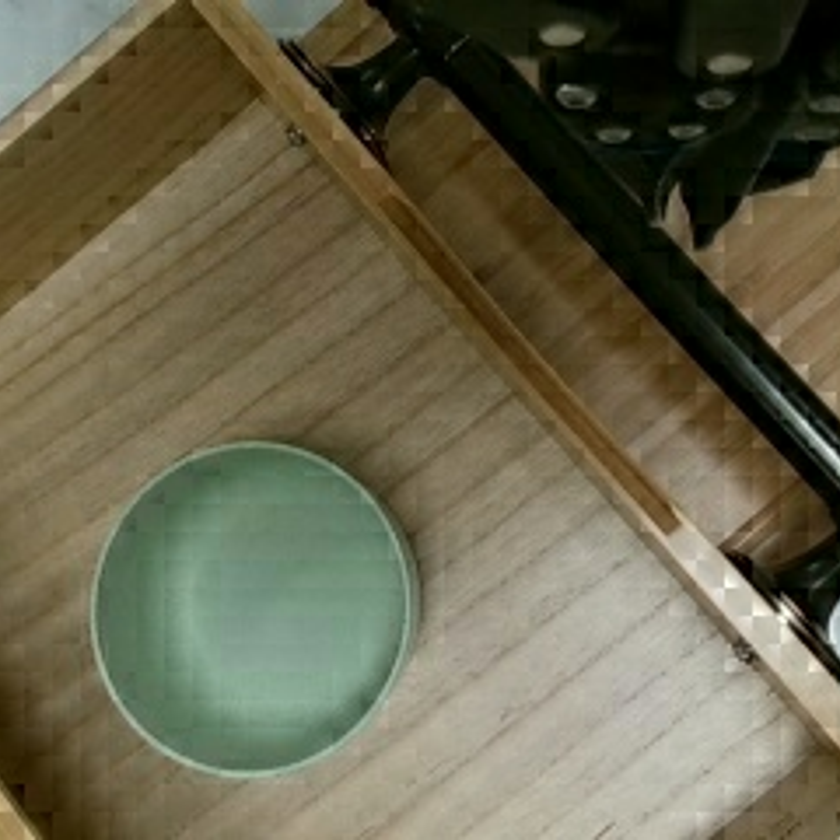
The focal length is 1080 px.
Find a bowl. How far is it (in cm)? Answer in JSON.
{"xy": [253, 607], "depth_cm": 41.8}
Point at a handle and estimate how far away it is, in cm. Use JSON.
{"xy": [698, 323], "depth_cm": 36.1}
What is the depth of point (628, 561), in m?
0.422
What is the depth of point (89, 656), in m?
0.428
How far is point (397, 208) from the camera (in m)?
0.353
